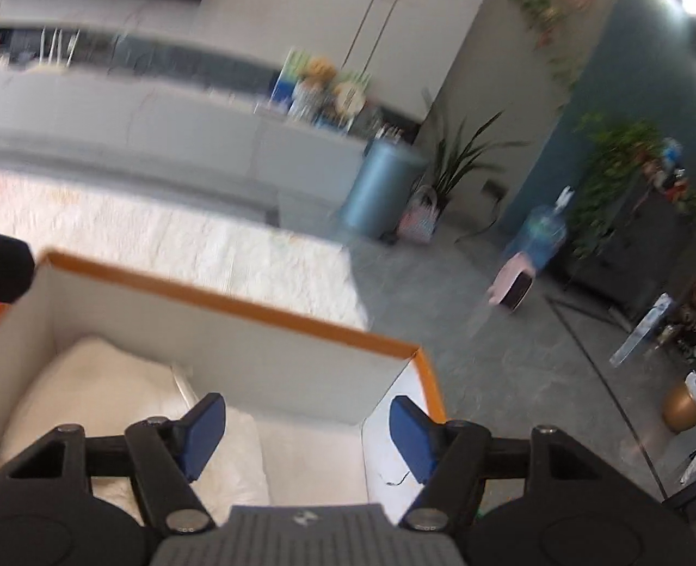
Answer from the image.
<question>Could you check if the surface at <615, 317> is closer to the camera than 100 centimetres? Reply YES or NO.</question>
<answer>NO</answer>
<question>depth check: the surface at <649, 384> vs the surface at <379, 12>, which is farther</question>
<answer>The surface at <649, 384></answer>
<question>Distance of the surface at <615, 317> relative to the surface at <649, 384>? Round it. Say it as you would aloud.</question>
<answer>Seventy centimetres</answer>
